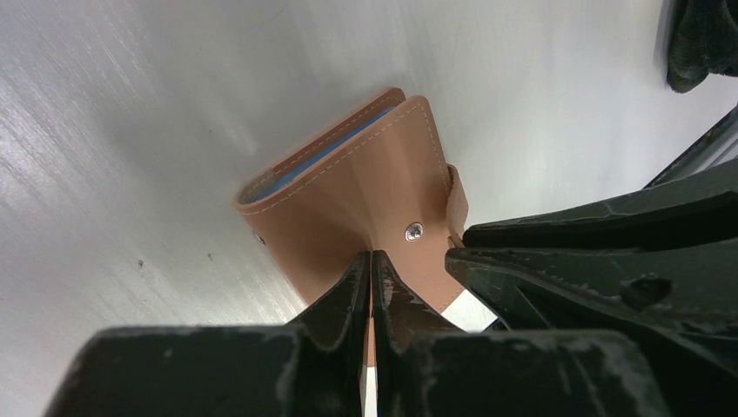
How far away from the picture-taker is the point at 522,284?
10.6cm

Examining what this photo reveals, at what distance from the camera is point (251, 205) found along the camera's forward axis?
4.66 inches

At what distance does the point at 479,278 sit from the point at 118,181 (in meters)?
0.115

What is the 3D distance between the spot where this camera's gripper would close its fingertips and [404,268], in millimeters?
19

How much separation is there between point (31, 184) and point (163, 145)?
3.2 cm

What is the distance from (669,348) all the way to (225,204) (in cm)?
12.2

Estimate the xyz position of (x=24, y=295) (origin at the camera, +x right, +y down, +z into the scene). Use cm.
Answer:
(-9.9, 2.4, 10.5)

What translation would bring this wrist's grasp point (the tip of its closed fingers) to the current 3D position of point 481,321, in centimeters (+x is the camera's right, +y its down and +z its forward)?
(7.4, 5.6, 10.3)

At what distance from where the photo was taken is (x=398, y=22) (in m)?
0.135

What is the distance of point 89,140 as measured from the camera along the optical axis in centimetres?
9.9

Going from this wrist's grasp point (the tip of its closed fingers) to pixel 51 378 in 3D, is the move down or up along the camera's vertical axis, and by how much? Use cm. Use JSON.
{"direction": "down", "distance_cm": 3.5}

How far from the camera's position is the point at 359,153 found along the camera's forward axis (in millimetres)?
128

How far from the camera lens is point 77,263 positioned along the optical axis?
109 millimetres

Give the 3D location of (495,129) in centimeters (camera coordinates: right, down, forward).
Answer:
(6.0, -4.0, 18.6)

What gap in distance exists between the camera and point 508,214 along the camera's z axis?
222 millimetres

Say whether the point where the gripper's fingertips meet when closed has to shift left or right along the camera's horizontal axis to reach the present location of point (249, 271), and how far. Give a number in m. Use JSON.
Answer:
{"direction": "left", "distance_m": 0.046}

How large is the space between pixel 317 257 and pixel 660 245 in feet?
0.331

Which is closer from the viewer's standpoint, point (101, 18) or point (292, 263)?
point (101, 18)

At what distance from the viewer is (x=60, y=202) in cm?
10.1

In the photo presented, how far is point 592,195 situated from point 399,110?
207 millimetres

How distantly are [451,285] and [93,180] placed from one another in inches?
5.77

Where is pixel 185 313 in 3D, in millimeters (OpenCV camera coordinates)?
(-68, 37, 134)

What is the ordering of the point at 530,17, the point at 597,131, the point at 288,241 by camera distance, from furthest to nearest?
the point at 597,131 > the point at 530,17 > the point at 288,241

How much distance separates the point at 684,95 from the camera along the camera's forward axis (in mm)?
291

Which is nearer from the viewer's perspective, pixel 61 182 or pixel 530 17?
pixel 61 182

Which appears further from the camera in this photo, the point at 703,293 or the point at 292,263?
the point at 292,263

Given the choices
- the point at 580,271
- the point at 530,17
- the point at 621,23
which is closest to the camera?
the point at 580,271
